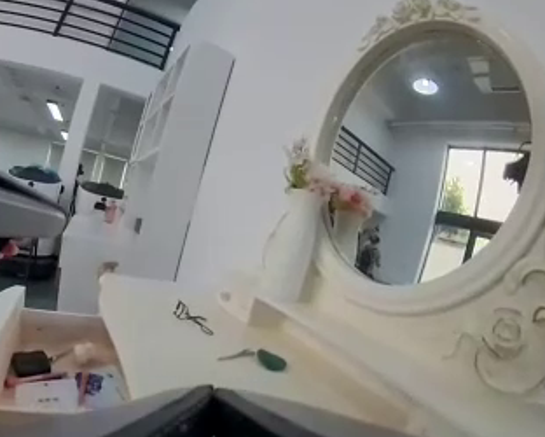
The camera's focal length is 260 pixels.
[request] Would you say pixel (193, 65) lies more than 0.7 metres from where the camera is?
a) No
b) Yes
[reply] b
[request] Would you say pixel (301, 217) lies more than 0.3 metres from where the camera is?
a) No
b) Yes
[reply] b
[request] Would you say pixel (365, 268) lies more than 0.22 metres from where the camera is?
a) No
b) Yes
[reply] b
